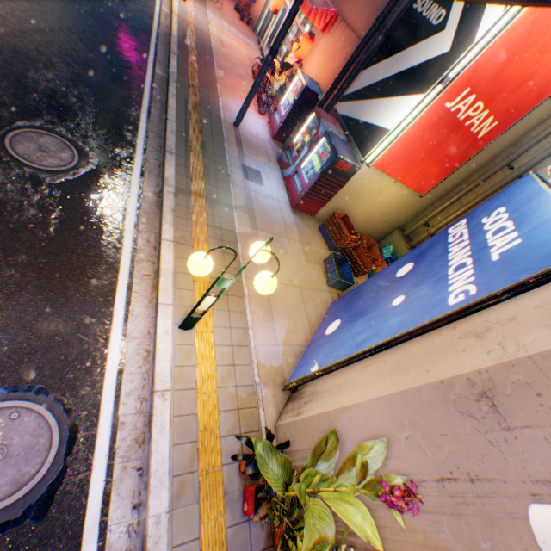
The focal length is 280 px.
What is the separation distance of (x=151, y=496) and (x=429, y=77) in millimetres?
8893

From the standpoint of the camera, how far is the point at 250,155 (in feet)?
28.8

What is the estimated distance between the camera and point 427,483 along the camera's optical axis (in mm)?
2562

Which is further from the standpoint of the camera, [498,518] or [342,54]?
[342,54]

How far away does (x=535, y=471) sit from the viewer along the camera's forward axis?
6.56 feet

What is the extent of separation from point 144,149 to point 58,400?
5.58 metres

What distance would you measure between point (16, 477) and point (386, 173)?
907 centimetres

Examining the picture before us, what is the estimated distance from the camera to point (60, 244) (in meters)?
4.42

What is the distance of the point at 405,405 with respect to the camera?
2.85 meters

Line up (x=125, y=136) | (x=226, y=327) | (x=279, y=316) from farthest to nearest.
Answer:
(x=125, y=136)
(x=279, y=316)
(x=226, y=327)

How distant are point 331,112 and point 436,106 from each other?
3.57 m

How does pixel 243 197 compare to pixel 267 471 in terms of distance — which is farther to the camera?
pixel 243 197

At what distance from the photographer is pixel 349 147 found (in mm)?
7887

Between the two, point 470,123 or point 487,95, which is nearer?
point 487,95

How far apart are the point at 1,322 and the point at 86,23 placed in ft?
30.4

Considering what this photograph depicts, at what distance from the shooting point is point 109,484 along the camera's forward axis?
3.30m

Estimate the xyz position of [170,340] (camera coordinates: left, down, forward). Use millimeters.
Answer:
(1670, 1029, 4363)

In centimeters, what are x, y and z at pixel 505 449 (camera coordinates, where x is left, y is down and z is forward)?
(-180, 136, 215)

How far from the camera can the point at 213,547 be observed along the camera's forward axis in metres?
3.35

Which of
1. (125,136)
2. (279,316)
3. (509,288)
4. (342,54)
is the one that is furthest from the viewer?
(342,54)

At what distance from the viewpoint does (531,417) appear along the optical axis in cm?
206

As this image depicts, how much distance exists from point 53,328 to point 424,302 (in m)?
4.95

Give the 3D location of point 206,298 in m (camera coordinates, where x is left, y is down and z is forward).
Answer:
(0.97, 0.32, 3.84)
